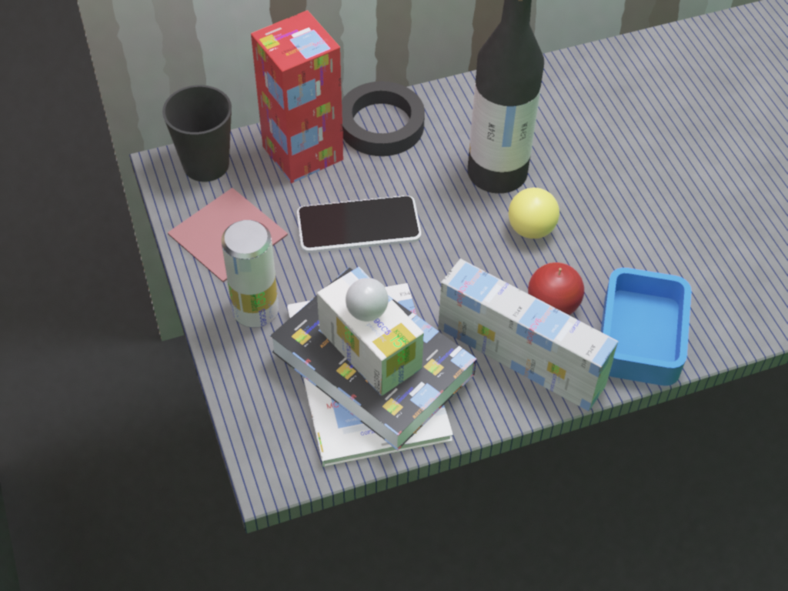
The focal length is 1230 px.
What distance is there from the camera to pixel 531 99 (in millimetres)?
1398

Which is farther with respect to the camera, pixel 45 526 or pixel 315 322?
pixel 45 526

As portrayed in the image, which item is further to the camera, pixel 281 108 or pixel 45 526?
pixel 45 526

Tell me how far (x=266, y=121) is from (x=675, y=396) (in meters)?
0.584

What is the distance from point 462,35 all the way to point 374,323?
0.719m

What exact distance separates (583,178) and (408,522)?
2.295 ft

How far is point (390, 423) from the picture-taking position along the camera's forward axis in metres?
1.266

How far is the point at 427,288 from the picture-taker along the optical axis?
1428 millimetres

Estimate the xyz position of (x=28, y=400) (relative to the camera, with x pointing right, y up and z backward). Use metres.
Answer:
(-0.621, -0.179, -2.088)

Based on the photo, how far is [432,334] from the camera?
4.375 ft

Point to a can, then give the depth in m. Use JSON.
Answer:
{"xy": [250, 272], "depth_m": 1.305}

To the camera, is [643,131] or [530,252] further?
[643,131]

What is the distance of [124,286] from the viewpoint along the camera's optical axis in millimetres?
2233

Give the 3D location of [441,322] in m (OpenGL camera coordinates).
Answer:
(0.053, -0.031, -1.380)

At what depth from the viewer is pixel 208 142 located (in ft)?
4.769

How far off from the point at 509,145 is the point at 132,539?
927 mm

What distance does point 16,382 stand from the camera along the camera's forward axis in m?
2.108

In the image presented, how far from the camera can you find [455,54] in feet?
6.094
